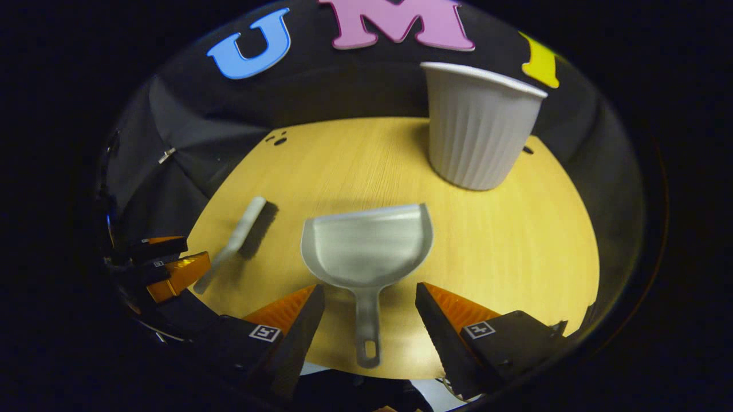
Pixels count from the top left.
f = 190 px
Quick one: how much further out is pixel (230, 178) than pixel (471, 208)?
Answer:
17.7 centimetres
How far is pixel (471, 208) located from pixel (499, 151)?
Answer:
12.7 centimetres
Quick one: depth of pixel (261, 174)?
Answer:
44.6 centimetres
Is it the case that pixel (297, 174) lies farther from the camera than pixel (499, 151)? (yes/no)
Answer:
yes
